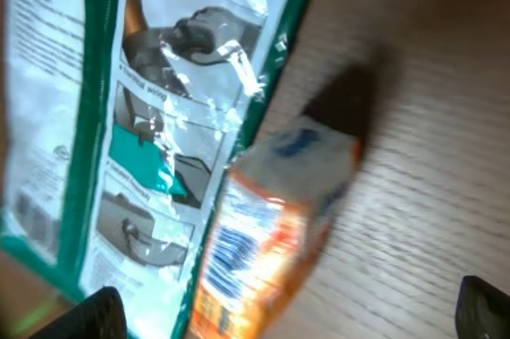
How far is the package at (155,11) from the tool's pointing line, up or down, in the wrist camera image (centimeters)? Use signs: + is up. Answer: 5.7
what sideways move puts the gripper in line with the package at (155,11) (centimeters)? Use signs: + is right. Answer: -4.5
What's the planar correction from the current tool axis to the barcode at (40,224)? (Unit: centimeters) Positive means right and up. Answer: (-13.8, -6.1)
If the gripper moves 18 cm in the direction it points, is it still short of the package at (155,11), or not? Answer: No.
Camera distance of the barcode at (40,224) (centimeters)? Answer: 24.2
